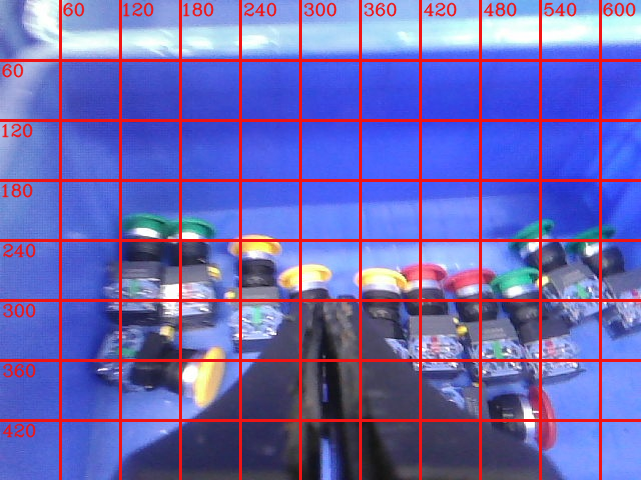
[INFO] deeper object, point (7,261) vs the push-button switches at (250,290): The push-button switches at (250,290).
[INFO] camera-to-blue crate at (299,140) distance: 35.1 centimeters.
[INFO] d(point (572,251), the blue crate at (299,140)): 23.1 centimeters.
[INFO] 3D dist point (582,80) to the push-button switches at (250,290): 26.8 centimeters.
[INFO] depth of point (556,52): 31.5 centimeters.
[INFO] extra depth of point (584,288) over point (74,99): 6.1 centimeters.
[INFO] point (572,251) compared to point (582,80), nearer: Point (582,80).
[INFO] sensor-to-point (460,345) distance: 33.5 centimeters.
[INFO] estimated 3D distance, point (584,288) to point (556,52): 16.7 centimeters.
